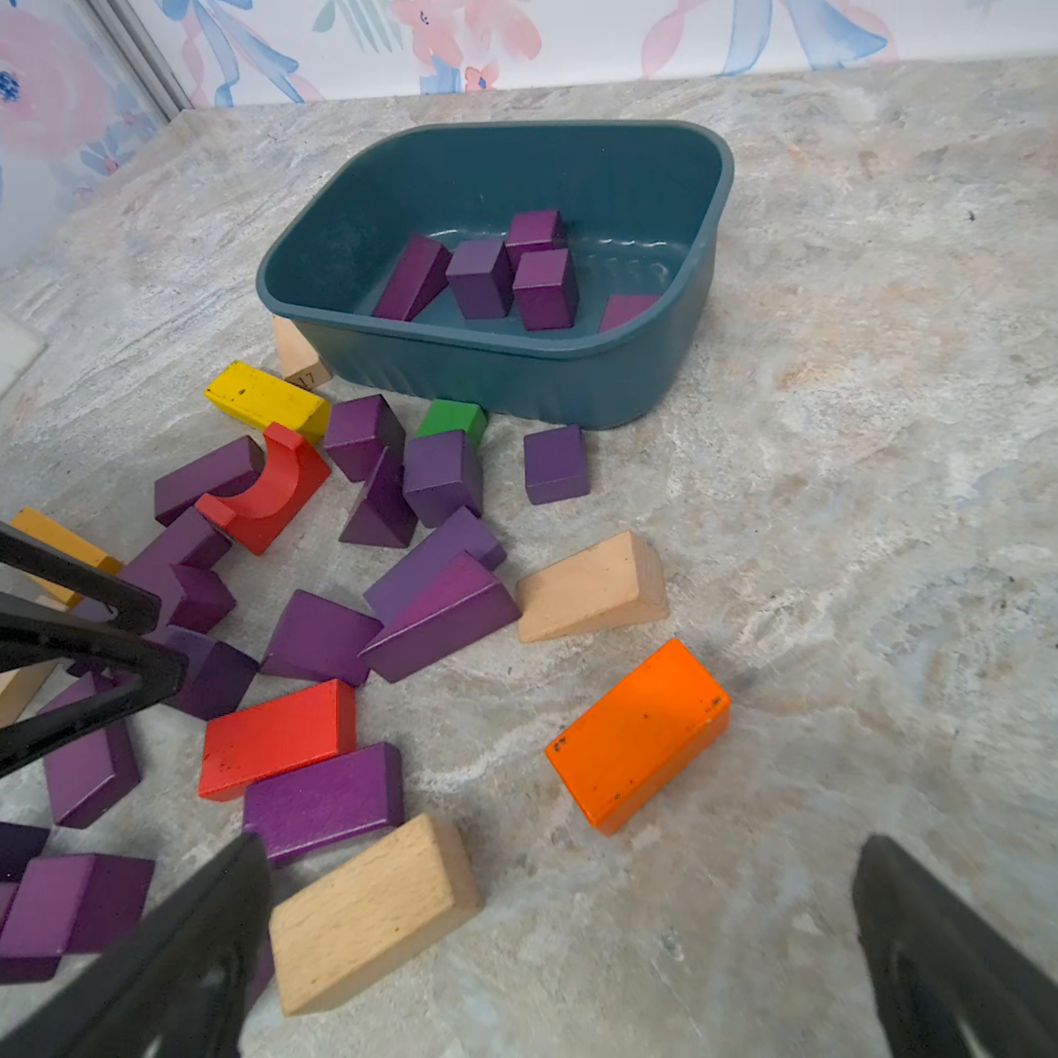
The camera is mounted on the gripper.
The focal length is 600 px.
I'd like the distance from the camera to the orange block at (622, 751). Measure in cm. around 22.1cm
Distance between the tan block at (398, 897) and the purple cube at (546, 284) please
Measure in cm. around 29.3cm
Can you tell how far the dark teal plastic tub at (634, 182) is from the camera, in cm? around 34.9cm
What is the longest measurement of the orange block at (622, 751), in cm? around 6.6cm
